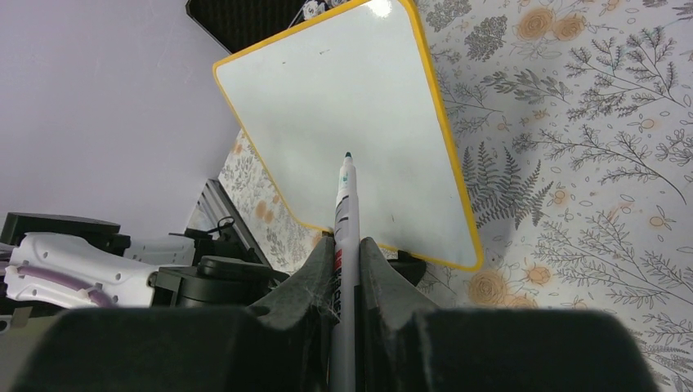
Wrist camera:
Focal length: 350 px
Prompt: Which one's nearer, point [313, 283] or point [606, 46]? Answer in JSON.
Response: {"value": "point [313, 283]"}

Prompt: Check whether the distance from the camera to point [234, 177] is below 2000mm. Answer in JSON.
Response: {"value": true}

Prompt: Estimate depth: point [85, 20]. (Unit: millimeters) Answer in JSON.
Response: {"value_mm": 684}

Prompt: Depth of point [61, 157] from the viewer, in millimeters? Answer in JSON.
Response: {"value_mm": 774}

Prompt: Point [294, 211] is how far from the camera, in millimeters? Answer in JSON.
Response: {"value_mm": 576}

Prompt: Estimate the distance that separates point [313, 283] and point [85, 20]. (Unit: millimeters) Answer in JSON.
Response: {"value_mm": 865}

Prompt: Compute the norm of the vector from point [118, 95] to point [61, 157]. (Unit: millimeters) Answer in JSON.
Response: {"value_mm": 187}

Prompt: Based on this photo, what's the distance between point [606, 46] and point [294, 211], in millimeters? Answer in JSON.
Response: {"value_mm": 450}

